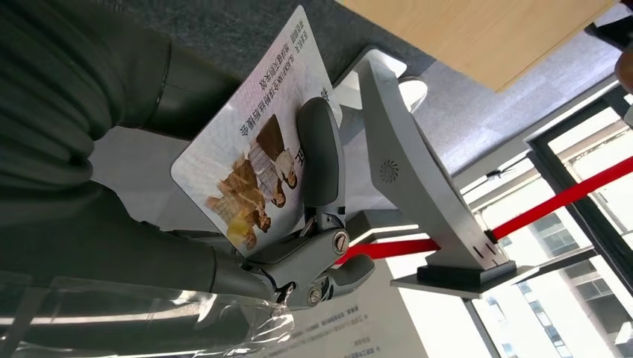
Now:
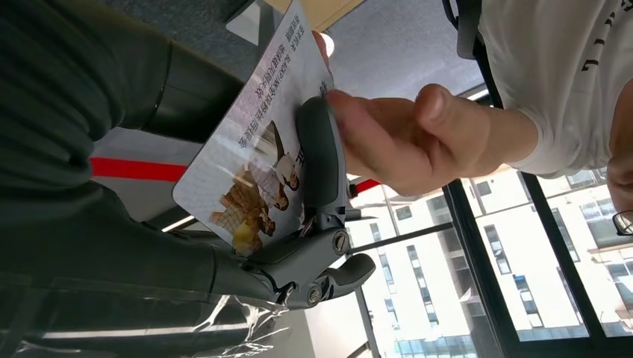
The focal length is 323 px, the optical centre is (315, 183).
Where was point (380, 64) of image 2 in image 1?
[473, 94]
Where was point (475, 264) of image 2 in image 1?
out of view
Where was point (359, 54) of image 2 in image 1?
[451, 89]
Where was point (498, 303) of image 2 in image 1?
out of view
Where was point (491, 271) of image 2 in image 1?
out of view
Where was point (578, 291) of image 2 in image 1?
out of view
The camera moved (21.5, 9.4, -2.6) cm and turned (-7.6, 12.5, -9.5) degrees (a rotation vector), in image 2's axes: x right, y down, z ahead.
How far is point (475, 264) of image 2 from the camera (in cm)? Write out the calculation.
Same point in image 1: out of view, so can't triangulate
Estimated depth ≈ 276.9 cm
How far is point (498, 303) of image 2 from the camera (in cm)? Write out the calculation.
Same point in image 1: out of view, so can't triangulate
Estimated depth ≈ 262.8 cm
